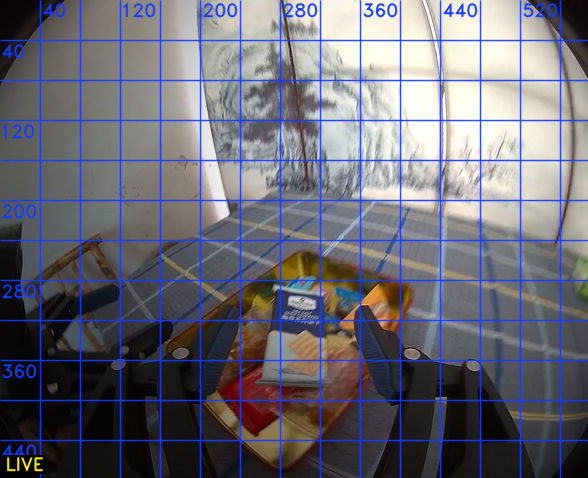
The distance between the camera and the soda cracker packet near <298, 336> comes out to 20.0 cm.
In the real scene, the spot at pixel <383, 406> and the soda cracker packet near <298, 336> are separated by 11.3 cm, point to point.
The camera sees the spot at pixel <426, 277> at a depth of 32.0 cm.
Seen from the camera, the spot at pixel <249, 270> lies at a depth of 39.5 cm.
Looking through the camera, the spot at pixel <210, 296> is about 33.9 cm away.
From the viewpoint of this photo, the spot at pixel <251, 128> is 83.8 cm away.
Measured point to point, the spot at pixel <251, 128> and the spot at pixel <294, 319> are 86.5 cm apart.
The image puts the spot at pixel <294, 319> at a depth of 21.6 cm.
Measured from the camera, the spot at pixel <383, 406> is 16.8 cm away.
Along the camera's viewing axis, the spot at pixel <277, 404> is 17.1 cm out.
